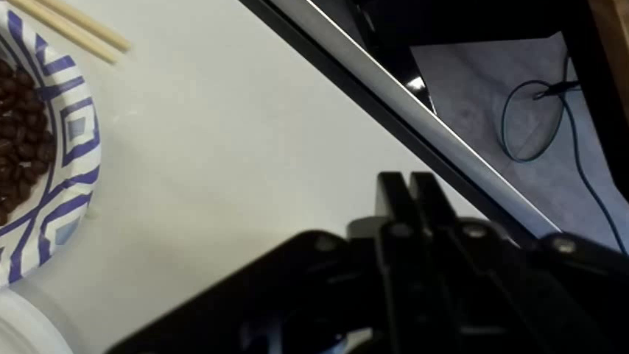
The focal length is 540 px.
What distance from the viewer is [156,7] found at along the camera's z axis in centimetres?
28.8

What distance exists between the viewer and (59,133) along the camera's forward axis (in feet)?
0.873

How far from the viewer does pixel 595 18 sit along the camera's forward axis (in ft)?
1.686

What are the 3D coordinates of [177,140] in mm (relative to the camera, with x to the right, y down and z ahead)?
(-78, -21, 306)

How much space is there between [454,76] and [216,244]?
1022mm

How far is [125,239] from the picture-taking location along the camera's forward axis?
0.308 metres

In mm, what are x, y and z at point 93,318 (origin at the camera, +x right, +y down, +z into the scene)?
(-127, 81, 312)

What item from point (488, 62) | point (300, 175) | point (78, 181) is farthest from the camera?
point (488, 62)

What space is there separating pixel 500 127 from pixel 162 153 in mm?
1131

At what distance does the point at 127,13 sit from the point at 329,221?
170 millimetres

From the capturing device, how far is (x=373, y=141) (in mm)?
336

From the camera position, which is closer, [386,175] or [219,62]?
[386,175]

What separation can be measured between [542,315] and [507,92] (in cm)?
128.3

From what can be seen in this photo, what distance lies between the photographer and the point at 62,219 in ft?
0.840

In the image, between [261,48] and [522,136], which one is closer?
[261,48]

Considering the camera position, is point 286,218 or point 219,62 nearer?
point 219,62

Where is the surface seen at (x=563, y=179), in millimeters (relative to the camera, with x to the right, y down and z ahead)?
(632, 4, 1384)

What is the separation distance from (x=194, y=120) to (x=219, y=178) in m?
0.037

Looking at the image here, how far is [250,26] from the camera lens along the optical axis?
302 mm

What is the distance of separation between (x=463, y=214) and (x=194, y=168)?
7.15 inches

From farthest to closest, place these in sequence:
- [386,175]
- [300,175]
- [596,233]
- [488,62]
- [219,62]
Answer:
1. [596,233]
2. [488,62]
3. [300,175]
4. [219,62]
5. [386,175]

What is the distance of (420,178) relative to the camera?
16.4 cm

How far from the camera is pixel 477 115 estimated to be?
4.178 feet
